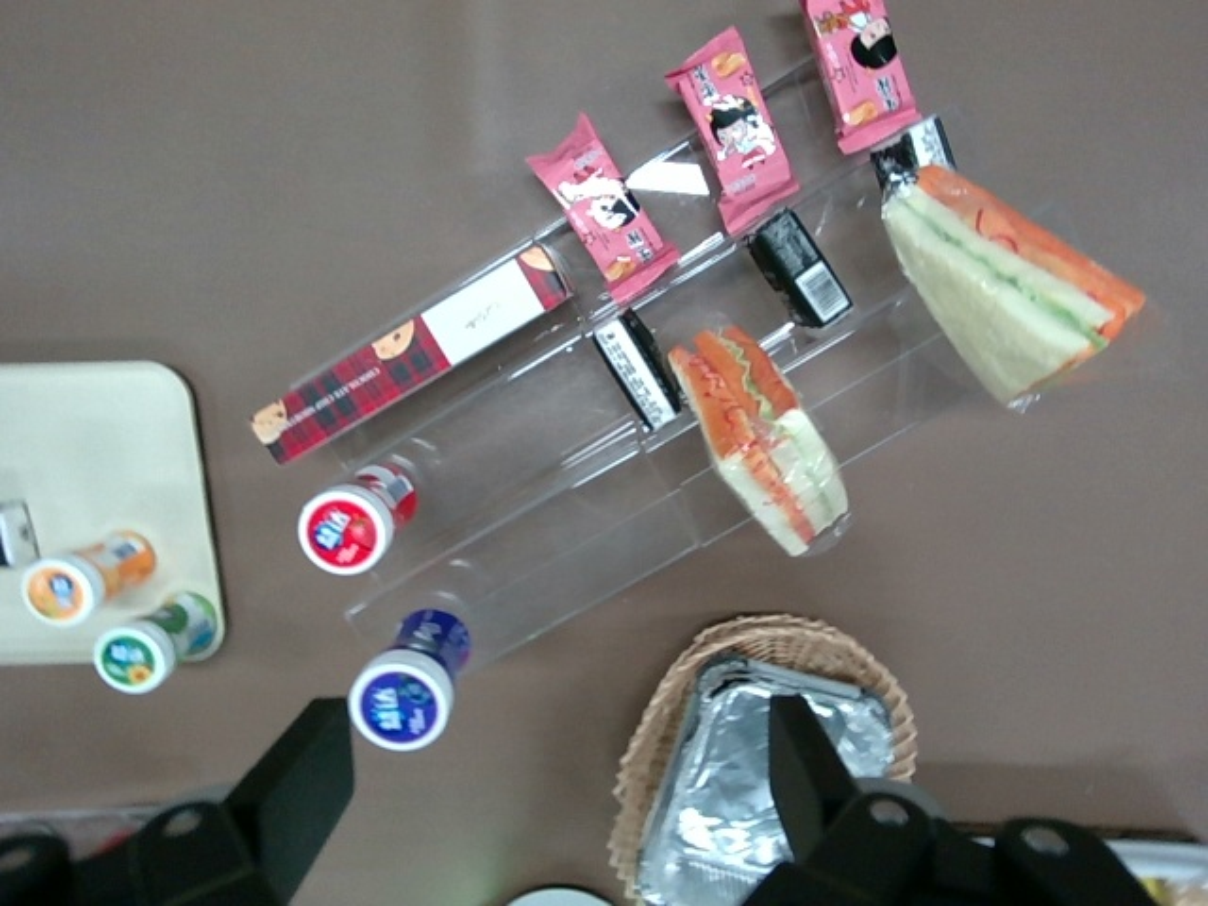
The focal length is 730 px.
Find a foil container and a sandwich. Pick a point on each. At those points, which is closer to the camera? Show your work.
Foil container: pixel (714, 840), depth ~ 58.7 cm
Sandwich: pixel (765, 444), depth ~ 35.4 cm
Comparison: 35.4 < 58.7
Closer to the camera: sandwich
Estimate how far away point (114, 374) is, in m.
0.606
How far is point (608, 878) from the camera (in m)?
0.697
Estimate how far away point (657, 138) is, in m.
0.563
